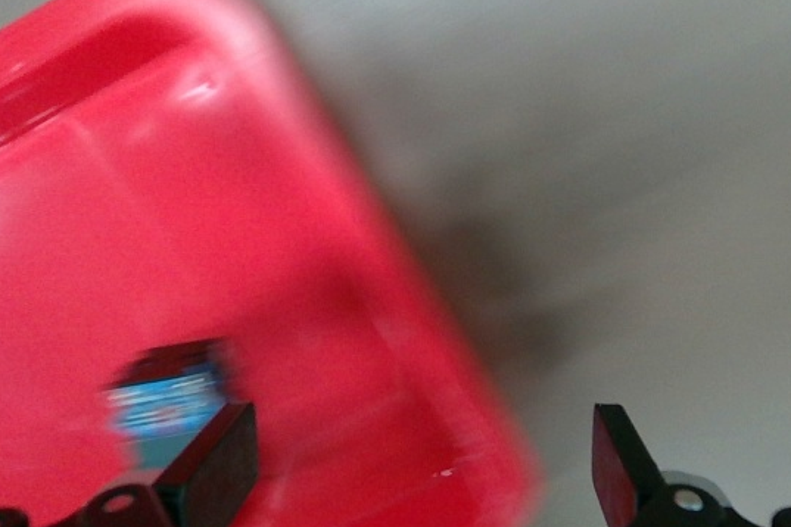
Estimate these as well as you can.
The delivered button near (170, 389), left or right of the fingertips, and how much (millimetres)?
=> 102 to the left
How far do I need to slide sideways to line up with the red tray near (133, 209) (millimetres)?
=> 114 to the left
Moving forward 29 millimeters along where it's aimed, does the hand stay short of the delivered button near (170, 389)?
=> yes
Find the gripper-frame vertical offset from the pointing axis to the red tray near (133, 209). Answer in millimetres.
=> 54 up
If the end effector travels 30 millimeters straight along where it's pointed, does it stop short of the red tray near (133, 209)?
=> yes
